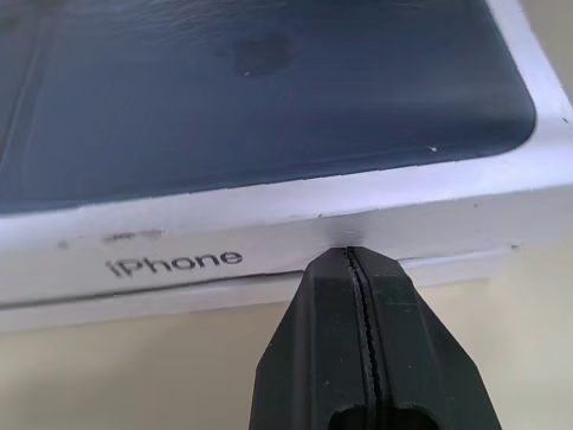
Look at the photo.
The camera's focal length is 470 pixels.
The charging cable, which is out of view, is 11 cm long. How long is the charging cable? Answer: 11 cm
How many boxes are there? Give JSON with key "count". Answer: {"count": 1}
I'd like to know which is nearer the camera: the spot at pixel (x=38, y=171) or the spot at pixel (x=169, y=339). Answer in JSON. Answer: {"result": "spot at pixel (x=38, y=171)"}
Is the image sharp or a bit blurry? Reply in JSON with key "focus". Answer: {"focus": "a bit blurry"}
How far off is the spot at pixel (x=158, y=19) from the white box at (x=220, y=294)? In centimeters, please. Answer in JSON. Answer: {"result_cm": 7}
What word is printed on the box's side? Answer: iPhone
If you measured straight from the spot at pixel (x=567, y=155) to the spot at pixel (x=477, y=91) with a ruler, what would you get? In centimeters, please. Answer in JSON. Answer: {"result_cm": 2}
